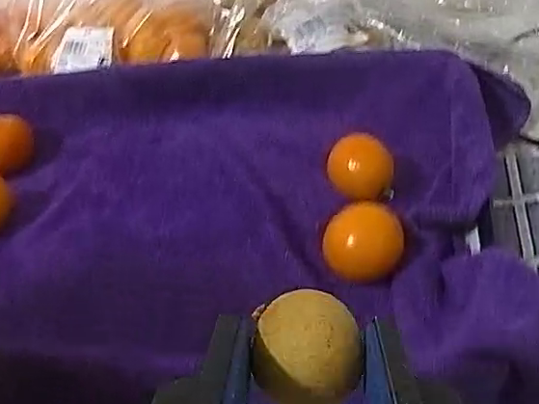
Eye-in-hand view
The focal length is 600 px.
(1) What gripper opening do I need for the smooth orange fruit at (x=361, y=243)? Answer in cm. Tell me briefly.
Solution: About 3.5 cm across.
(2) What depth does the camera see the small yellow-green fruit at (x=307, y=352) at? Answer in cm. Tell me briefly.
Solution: About 10.9 cm from the camera.
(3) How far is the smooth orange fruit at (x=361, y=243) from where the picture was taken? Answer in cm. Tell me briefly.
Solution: Looks like 24.4 cm.
